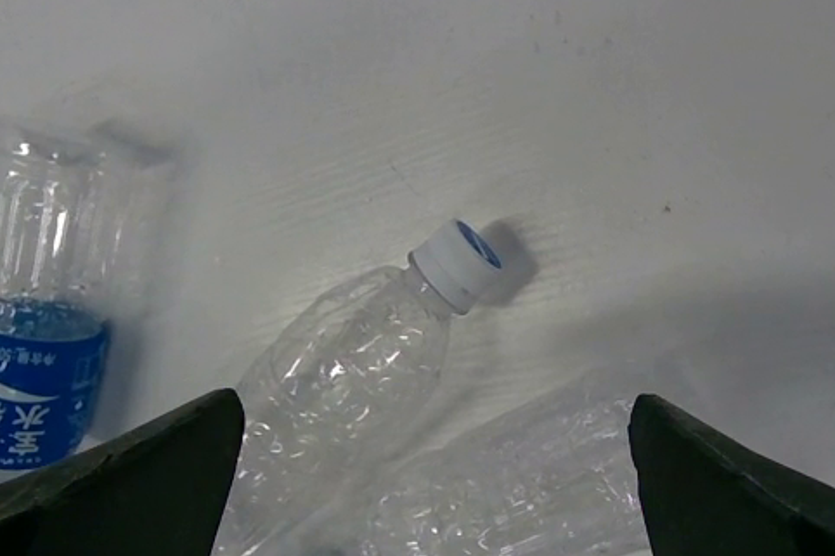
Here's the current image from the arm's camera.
How far ahead, along the approach direction, is the blue-labelled bottle from the gripper fingers?
A) 16.3 centimetres
B) 11.2 centimetres
C) 23.6 centimetres
=> B) 11.2 centimetres
What direction, left or right, puts the gripper in line with the blue label near (21, 397)?
A) right
B) left
=> B) left
How much further along its pointing direction must the tool tip go to reach the level of the blue label near (21, 397)?
A) 13.1 centimetres
B) 19.5 centimetres
C) 8.9 centimetres
=> C) 8.9 centimetres
Checking alignment with the blue-labelled bottle: does the arm go left or right?
A) right
B) left
=> B) left
